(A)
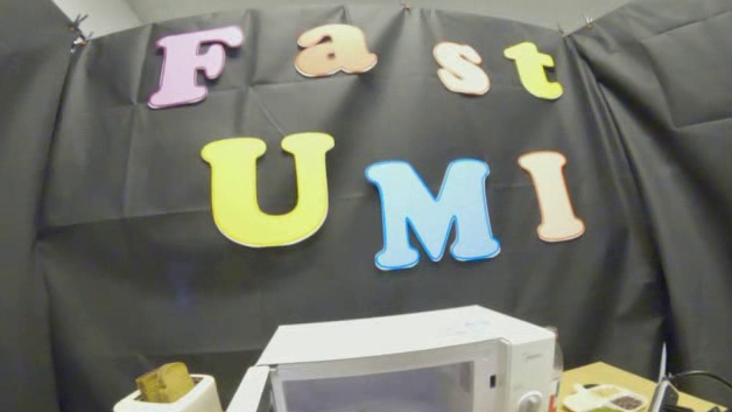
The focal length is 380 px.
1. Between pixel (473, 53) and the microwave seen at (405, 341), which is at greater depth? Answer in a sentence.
Between pixel (473, 53) and the microwave seen at (405, 341), the one lying at greater depth is pixel (473, 53).
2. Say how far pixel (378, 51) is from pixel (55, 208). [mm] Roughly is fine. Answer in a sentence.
distance from pixel (378, 51) to pixel (55, 208) is roughly 1121 mm
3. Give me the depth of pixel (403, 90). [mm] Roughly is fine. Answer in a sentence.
Pixel (403, 90) is at a depth of 1121 mm.
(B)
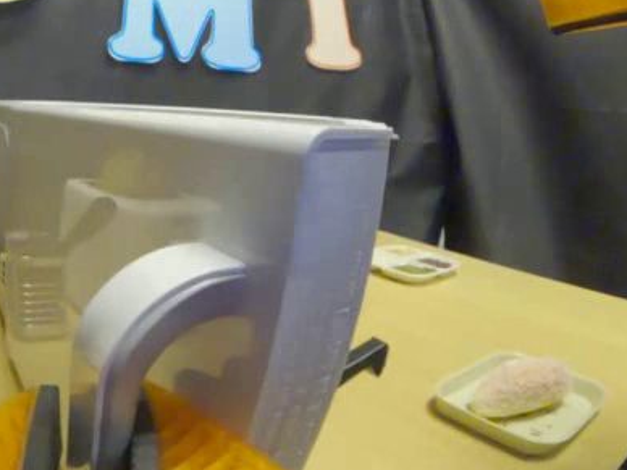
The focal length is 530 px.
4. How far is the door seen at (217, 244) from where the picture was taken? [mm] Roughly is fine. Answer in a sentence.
Relative to the camera, the door seen at (217, 244) sits at a depth of 133 mm.
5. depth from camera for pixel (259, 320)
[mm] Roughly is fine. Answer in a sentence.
Looking through the camera, pixel (259, 320) is about 127 mm away.
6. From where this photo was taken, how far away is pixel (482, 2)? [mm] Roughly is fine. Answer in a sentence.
The distance from the camera to pixel (482, 2) comes out to 1343 mm.
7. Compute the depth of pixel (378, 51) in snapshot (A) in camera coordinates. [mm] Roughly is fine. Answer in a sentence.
Pixel (378, 51) in snapshot (A) has a depth from the camera of 1144 mm.
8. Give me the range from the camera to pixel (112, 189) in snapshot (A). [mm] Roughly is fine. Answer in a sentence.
Pixel (112, 189) in snapshot (A) has a depth from the camera of 843 mm.
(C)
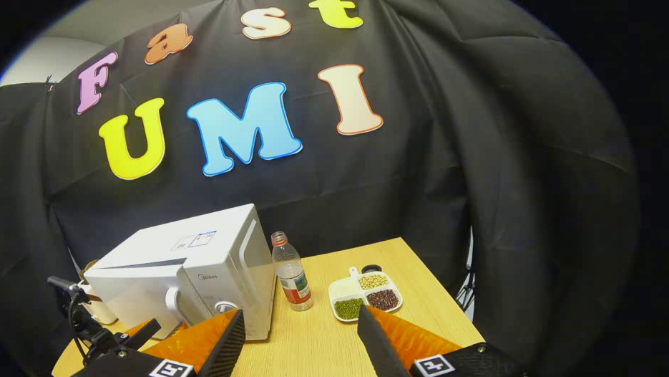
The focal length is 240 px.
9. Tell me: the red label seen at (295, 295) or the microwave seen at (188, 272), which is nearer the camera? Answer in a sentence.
Between the red label seen at (295, 295) and the microwave seen at (188, 272), the one more in the foreground is the microwave.
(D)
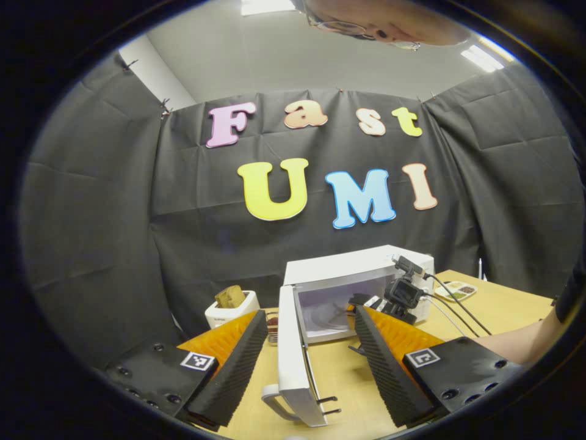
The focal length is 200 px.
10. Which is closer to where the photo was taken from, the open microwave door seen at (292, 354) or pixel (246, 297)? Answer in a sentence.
Out of the open microwave door seen at (292, 354) and pixel (246, 297), closest to the camera is the open microwave door seen at (292, 354).
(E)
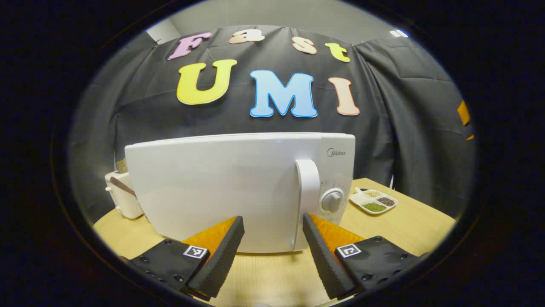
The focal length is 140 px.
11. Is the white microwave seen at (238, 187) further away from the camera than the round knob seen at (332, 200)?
Nope.
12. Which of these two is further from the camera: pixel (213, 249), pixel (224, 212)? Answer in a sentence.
Of pixel (213, 249) and pixel (224, 212), the one with the larger depth is pixel (224, 212).
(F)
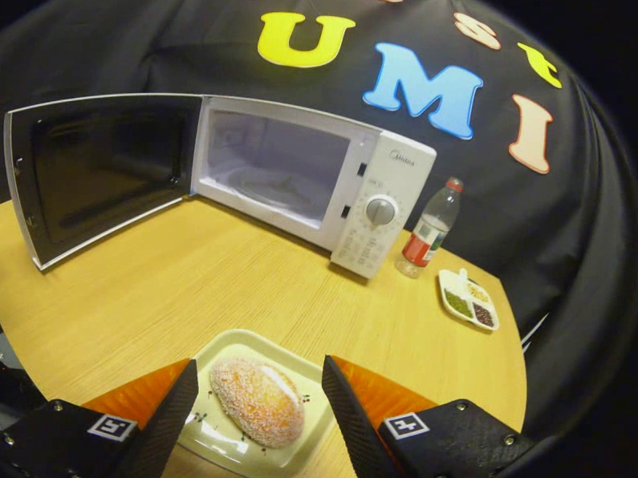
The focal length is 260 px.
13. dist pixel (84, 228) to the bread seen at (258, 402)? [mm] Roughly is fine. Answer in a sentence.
distance from pixel (84, 228) to the bread seen at (258, 402) is roughly 337 mm
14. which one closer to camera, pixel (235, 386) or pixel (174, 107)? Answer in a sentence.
Between pixel (235, 386) and pixel (174, 107), the lens is nearest to pixel (235, 386).
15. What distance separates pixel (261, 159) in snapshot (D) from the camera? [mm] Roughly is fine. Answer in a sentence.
The depth at pixel (261, 159) in snapshot (D) is 964 mm.
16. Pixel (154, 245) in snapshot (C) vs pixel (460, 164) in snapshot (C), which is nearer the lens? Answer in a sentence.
Comparing pixel (154, 245) in snapshot (C) and pixel (460, 164) in snapshot (C), the smaller distance from the camera belongs to pixel (154, 245) in snapshot (C).
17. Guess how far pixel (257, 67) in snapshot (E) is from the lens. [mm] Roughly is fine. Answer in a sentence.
Judging by eye, pixel (257, 67) in snapshot (E) is 625 mm from the camera.
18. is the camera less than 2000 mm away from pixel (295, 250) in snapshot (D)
Yep.
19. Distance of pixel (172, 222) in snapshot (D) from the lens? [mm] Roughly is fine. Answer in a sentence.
From the lens, pixel (172, 222) in snapshot (D) is about 847 mm away.
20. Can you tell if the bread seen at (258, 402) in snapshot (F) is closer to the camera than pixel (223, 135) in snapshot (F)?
Yep.
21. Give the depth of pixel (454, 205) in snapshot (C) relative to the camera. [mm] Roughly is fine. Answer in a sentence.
From where the picture was taken, pixel (454, 205) in snapshot (C) is about 735 mm away.
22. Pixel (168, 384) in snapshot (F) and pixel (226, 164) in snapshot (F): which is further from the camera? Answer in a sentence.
Measured from the camera, the farther of pixel (168, 384) in snapshot (F) and pixel (226, 164) in snapshot (F) is pixel (226, 164) in snapshot (F).
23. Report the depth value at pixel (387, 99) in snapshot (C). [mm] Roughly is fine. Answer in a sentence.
Pixel (387, 99) in snapshot (C) has a depth from the camera of 741 mm.
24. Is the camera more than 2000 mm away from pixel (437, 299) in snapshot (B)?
Nope.
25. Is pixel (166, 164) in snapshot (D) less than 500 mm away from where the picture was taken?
Nope.
